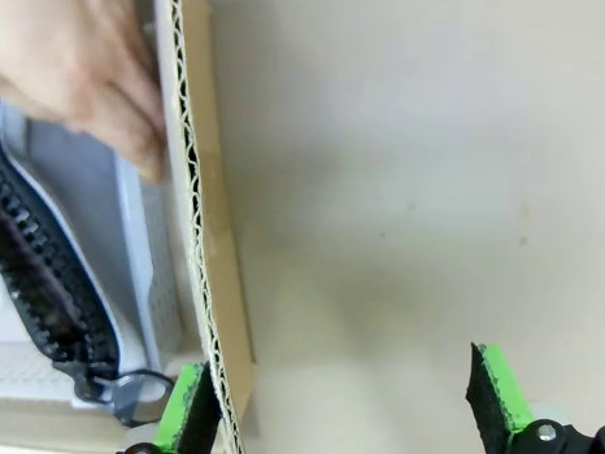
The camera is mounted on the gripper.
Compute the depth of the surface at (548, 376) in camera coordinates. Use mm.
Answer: 307
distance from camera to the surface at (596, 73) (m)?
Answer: 0.278
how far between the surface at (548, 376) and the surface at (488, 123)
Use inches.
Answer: 7.4
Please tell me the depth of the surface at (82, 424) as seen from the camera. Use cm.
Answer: 24.7
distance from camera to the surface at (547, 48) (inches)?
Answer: 11.0
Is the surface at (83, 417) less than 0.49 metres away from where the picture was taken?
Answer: Yep.
